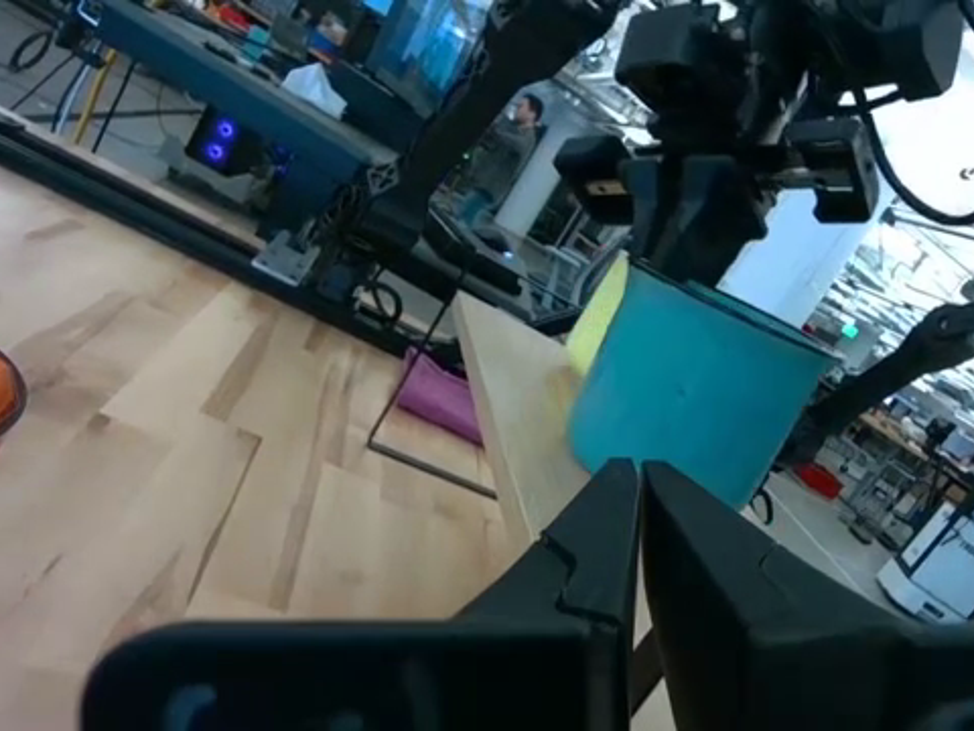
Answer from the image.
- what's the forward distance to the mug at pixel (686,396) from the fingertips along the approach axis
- 18.4 centimetres
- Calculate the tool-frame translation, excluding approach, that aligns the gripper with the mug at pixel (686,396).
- right by 3.8 centimetres, then down by 5.9 centimetres
